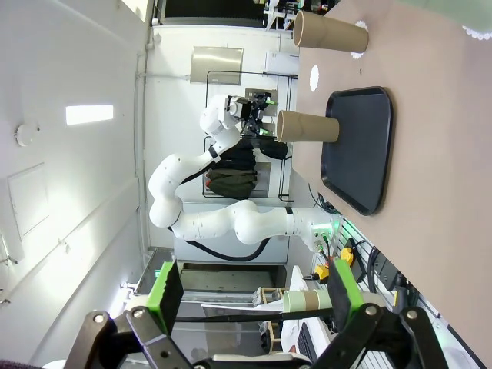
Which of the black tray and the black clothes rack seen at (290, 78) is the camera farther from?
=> The black clothes rack.
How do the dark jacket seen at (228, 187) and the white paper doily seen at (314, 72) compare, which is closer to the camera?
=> The white paper doily.
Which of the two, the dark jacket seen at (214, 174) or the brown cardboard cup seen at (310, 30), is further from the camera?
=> The dark jacket.
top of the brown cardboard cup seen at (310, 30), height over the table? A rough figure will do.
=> 16 cm.
